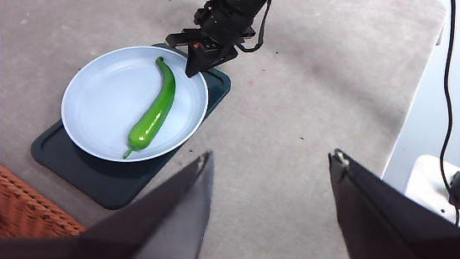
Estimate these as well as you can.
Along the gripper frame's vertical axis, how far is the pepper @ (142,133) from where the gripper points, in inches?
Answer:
The gripper should go 7.0 inches down.
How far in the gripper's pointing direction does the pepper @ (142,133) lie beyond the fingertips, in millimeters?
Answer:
Around 364 millimeters to go.
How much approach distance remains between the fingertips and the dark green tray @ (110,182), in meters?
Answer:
0.311 meters forward.
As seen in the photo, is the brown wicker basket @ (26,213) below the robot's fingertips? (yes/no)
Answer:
Yes.
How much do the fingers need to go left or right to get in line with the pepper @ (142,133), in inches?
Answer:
From here, 7.2 inches left.
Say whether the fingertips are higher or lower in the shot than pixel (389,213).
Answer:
In the shot, the fingertips appear higher than pixel (389,213).
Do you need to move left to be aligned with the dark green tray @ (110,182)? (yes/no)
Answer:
yes
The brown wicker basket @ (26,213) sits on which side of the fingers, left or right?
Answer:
The answer is left.
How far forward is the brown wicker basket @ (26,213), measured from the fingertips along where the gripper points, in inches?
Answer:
9.0 inches or so.
